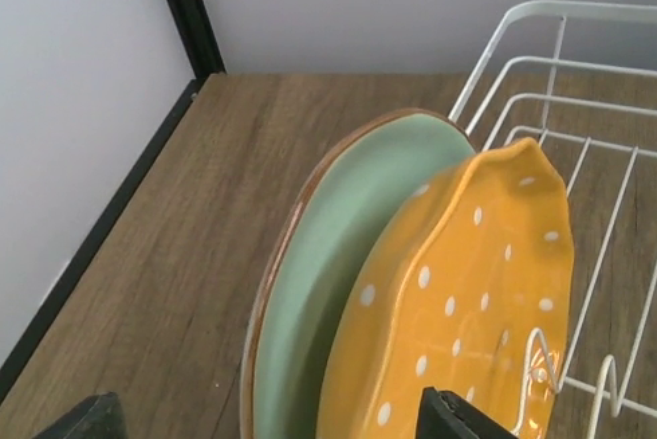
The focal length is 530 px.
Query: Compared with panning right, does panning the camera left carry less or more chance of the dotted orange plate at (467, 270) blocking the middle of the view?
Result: Less
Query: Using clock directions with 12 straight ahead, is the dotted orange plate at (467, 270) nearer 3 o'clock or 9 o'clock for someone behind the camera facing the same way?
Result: 3 o'clock
